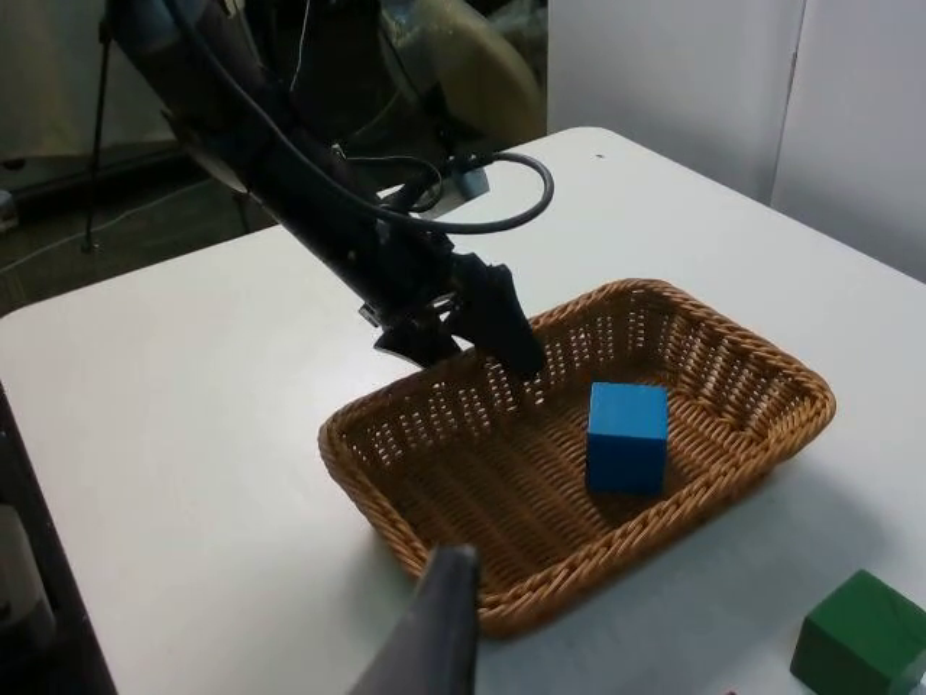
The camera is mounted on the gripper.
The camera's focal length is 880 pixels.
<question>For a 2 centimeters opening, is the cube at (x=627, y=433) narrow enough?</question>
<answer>no</answer>
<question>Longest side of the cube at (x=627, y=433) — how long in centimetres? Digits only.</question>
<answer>7</answer>
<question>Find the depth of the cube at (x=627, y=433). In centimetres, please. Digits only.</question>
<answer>55</answer>
